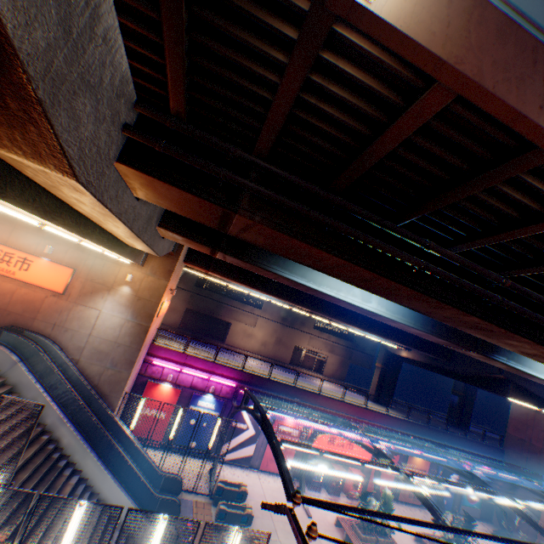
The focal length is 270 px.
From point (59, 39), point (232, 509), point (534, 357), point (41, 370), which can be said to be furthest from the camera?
point (232, 509)

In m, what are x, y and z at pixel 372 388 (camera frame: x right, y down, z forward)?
(13.61, 15.79, 36.75)

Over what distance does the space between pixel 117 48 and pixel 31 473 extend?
45.6 ft

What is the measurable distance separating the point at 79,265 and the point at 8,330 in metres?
4.63

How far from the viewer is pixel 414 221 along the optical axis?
688 cm

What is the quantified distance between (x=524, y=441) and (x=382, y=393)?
14.0m

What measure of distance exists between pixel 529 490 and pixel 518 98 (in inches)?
1134

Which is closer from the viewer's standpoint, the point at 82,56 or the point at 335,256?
the point at 82,56

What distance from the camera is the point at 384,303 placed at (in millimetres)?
12859

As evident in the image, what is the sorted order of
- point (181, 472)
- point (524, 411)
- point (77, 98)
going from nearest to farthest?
1. point (77, 98)
2. point (181, 472)
3. point (524, 411)

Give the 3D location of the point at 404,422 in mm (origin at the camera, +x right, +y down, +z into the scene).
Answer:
(12741, 14461, 26219)

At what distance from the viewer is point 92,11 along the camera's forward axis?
128 inches

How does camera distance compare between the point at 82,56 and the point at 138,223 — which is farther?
the point at 138,223

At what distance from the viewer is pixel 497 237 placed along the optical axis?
5797 mm

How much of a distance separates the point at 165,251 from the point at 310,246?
10.1 meters

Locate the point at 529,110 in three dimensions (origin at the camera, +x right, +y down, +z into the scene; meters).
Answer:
(3.19, -2.00, 3.36)

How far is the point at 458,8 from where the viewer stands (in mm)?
3174

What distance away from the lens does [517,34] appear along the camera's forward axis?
134 inches

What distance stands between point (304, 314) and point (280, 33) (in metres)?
44.3

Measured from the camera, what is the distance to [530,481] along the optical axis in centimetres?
2075

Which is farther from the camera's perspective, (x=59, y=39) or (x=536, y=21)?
(x=536, y=21)

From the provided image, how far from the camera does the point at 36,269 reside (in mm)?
15711

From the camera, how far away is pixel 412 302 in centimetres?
812
